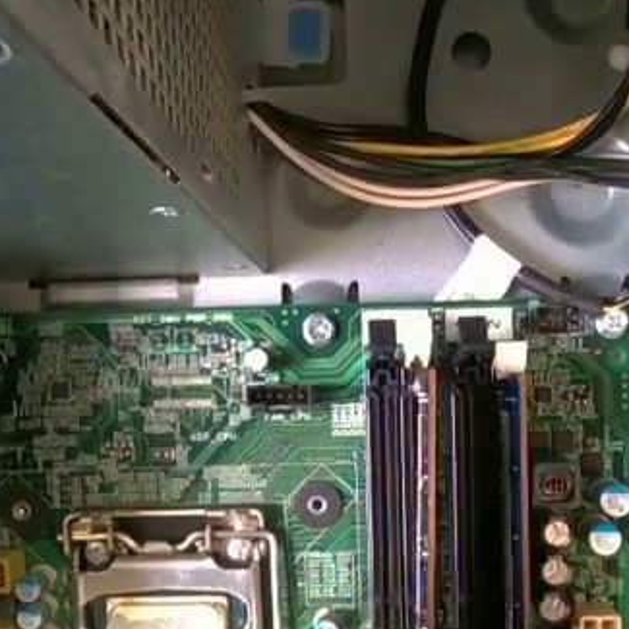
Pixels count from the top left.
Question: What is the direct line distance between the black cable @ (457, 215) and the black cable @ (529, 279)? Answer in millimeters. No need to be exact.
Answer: 24 mm

